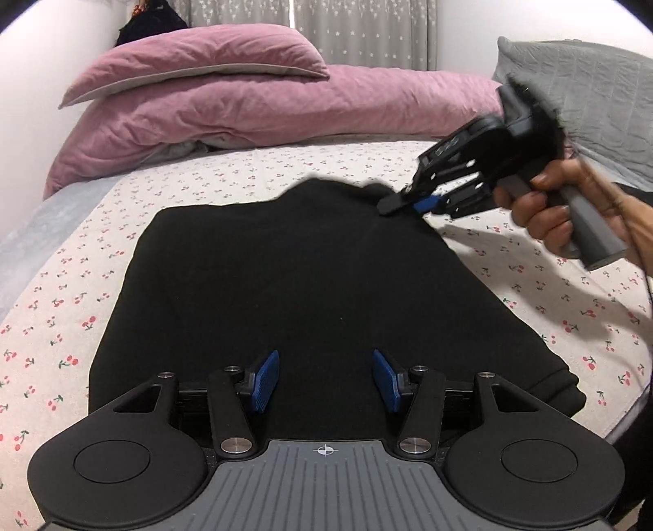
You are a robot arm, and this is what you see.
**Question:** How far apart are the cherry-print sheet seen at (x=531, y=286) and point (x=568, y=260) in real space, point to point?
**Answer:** 9.6 centimetres

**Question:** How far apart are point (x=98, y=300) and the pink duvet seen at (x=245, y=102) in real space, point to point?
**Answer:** 52.4 centimetres

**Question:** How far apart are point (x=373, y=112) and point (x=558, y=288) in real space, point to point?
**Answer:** 58.6 centimetres

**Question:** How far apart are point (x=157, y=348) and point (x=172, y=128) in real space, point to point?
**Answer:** 57.6 centimetres

